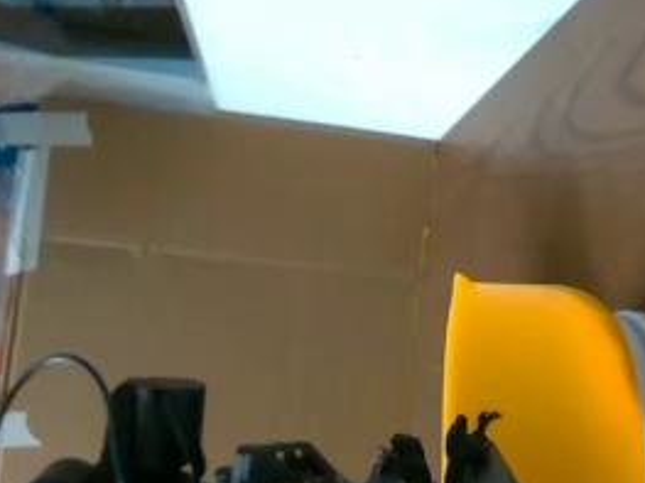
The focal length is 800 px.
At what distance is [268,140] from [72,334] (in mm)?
405

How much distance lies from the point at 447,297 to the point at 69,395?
1.876 ft

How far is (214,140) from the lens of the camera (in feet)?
4.056

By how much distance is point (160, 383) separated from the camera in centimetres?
62.7

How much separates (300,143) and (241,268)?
0.695 feet

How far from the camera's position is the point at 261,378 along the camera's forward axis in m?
1.218

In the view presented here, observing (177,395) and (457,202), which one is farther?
(457,202)

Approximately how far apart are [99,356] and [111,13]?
1.684 feet

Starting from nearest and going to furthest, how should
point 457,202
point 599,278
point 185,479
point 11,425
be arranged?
point 599,278, point 185,479, point 457,202, point 11,425

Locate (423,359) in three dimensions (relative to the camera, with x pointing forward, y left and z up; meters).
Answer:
(1.145, -0.148, -0.170)

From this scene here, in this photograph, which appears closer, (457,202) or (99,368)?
(457,202)

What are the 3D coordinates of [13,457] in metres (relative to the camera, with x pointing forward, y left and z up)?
(1.197, 0.436, -0.308)

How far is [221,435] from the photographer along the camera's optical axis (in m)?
1.210

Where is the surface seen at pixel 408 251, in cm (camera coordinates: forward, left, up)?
(124.3, -13.8, -1.5)

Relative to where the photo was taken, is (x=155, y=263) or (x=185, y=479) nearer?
(x=185, y=479)

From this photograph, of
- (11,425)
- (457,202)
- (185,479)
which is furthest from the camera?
(11,425)

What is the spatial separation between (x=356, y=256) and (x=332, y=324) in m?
0.112

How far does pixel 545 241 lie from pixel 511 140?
0.590 feet

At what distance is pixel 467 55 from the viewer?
84.2 centimetres

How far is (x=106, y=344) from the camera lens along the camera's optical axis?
121.5 cm

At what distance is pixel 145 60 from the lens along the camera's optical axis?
1.236 meters

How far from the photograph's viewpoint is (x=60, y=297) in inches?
47.96

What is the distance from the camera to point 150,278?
1222 mm
